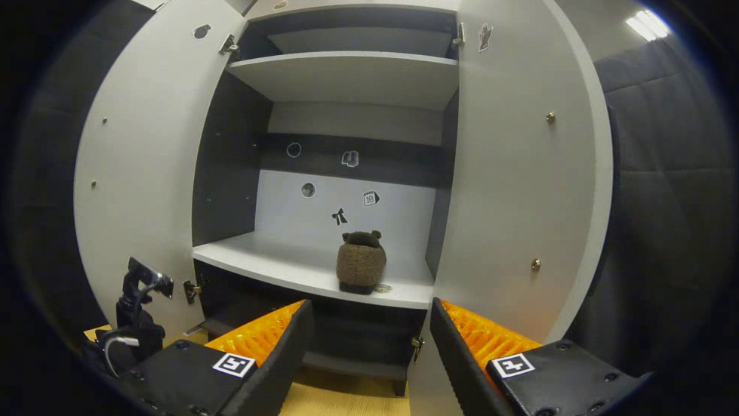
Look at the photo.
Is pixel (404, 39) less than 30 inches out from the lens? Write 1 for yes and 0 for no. 1
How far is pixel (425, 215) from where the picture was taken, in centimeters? 62.7 centimeters
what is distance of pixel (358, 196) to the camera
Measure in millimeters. 638 millimeters
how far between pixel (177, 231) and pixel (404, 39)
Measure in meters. 0.707 meters
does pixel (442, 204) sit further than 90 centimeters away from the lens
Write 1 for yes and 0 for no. 0
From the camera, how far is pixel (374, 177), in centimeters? 63.0 centimeters
